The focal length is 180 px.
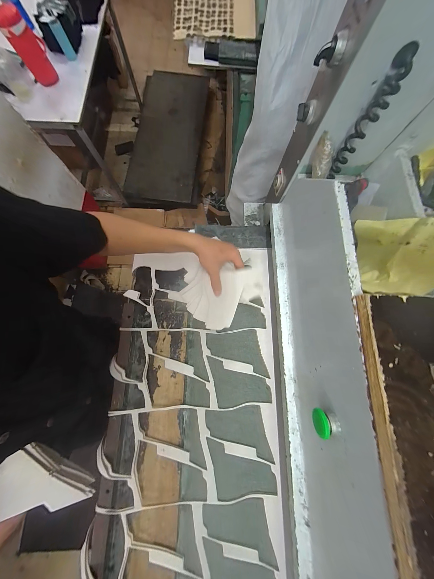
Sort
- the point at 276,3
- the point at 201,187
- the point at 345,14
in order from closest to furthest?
the point at 345,14 → the point at 276,3 → the point at 201,187

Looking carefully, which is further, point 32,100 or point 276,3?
point 32,100

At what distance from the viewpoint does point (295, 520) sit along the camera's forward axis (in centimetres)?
34.8

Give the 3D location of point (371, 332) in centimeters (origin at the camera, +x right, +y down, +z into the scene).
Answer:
(18.4, 5.1, 21.8)

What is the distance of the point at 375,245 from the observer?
1.198ft

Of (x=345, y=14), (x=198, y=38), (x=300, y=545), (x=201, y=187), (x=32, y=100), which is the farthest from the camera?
(x=201, y=187)

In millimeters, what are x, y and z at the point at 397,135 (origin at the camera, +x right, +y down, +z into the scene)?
(331, -282, 336)

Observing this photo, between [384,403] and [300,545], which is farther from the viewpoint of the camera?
[300,545]

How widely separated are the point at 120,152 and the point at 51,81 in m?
0.883

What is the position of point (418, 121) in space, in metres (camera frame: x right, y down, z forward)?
(0.335, -0.280, 0.304)

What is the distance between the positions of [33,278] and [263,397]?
52.8 centimetres

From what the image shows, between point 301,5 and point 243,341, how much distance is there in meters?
0.917

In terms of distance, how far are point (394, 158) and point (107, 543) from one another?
0.979m

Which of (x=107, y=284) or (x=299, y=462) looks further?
(x=107, y=284)

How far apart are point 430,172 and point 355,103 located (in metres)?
0.233

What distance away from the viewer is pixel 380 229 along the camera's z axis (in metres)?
0.352

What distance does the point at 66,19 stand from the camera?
1148 millimetres

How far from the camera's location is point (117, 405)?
44.4cm

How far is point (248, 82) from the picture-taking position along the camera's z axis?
826 mm

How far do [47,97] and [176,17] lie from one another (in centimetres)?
89.3

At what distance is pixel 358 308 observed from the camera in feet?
0.772

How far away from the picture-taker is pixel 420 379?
207mm

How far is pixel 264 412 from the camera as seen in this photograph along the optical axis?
1.556 ft
